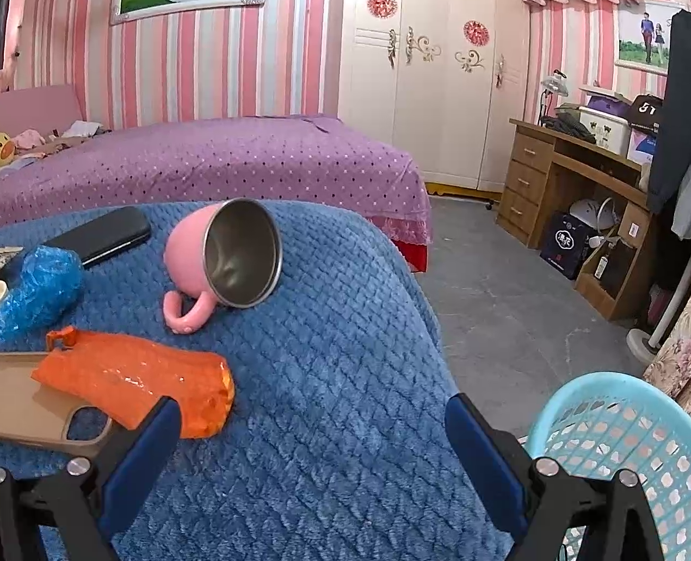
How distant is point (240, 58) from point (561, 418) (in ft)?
9.779

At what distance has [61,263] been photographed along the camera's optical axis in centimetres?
19.3

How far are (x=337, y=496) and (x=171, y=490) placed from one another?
3.02 inches

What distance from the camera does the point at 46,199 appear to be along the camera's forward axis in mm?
724

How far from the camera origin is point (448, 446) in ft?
0.516

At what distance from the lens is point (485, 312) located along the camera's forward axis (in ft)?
3.923

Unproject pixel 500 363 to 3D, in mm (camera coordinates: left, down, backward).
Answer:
(-494, 254, -958)

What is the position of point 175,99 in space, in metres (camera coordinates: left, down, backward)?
(1.379, -1.562, -2.267)

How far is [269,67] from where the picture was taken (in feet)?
7.646

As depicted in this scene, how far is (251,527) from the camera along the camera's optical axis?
0.354ft

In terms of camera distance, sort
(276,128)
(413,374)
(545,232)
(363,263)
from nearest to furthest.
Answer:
(413,374), (363,263), (276,128), (545,232)

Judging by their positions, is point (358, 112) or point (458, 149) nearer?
point (358, 112)

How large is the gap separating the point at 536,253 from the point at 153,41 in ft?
10.761

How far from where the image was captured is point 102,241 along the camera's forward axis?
0.927 feet

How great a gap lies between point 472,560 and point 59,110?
3.183m

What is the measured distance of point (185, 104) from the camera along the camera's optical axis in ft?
7.589

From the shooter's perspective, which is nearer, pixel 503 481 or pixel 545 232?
pixel 503 481

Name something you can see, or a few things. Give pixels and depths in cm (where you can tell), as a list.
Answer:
- wooden desk [577,194]: 166.0 cm
- pink mug [223,265]: 27.7 cm
- orange plastic bag [136,379]: 15.4 cm
- purple bed [202,167]: 84.4 cm
- light blue trash basket [689,507]
